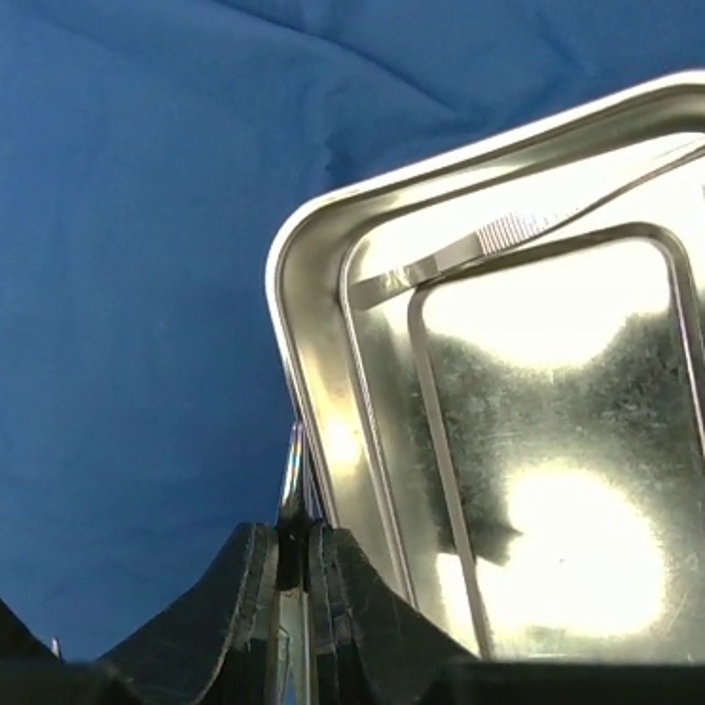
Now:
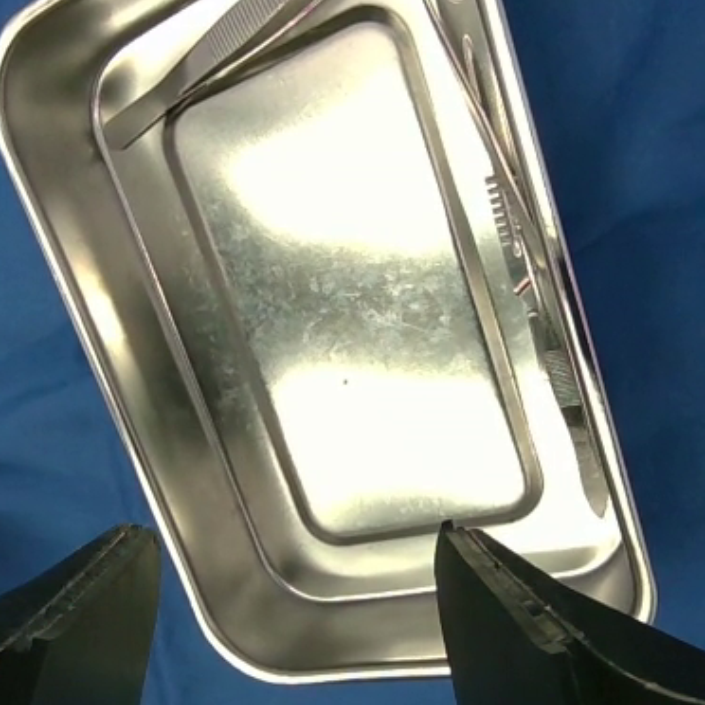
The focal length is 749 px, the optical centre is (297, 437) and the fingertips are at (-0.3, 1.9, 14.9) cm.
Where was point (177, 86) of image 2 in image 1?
[434, 267]
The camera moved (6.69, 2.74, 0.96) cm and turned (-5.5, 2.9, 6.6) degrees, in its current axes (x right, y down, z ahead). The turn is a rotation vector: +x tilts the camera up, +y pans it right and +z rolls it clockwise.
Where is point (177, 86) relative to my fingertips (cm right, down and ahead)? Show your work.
In image 1: (434, 267)
Lens distortion: small
With the camera's turn undone = (434, 267) rotated by (5.5, -2.9, -6.6) degrees = (373, 178)
Shift in x = 373 - 177 = 196 px
Pixels from centre = 373 - 297 = 76 px
Depth = (focal length * move right - pixels from centre * move ahead) / shift = (749 * 6.69 - 76 * 0.96) / 196 = (5010.81 - 72.96) / 196 = 4937.85 / 196 = 25.2 cm
Right of the camera = (x - centre x) * depth / focal length = (177 - 297) * 25.2 / 749 = -4.0 cm
Down from the camera = (y - centre y) * depth / focal length = (86 - 437) * 25.2 / 749 = -11.8 cm
Offset = (right, down, depth) - fingertips = (-4.0, -11.8, 25.2) - (-0.3, 1.9, 14.9) = (-3.7, -13.7, 10.3) cm
Between the fingers? no
